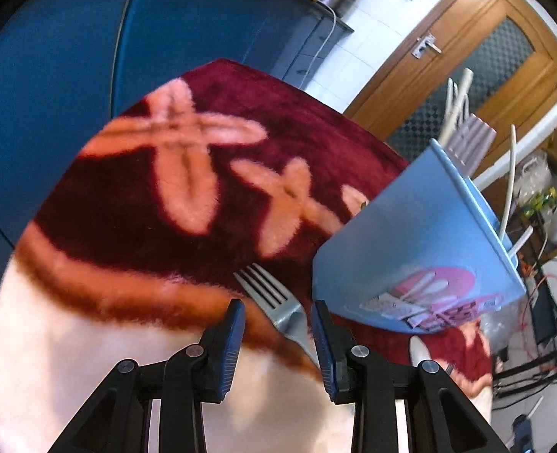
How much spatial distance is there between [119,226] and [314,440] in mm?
168

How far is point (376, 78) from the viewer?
3.454 ft

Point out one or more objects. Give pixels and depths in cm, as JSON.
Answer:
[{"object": "light blue utensil box", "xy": [400, 251], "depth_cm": 10.4}, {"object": "grey metal fork", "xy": [274, 295], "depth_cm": 13.7}]

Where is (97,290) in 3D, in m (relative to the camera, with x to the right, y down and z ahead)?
(-0.092, 0.030, 0.090)

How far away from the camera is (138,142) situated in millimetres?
146

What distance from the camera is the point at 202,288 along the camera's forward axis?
0.12 metres

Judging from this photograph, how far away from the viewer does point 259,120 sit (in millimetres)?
229

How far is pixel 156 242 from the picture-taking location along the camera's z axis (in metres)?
0.12

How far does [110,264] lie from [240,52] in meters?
0.79

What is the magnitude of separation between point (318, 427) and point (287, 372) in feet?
0.14

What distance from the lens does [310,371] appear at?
0.12 metres

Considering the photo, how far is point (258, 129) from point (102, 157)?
0.14 m

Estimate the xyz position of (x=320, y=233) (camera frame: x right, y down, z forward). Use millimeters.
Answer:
(32, 5, 181)

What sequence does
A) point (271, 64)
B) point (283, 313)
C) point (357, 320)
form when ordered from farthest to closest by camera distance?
point (271, 64)
point (357, 320)
point (283, 313)

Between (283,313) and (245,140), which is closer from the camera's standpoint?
(283,313)

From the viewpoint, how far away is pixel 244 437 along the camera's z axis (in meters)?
0.08

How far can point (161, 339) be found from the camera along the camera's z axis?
0.309 feet

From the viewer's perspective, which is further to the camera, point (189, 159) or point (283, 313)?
point (189, 159)
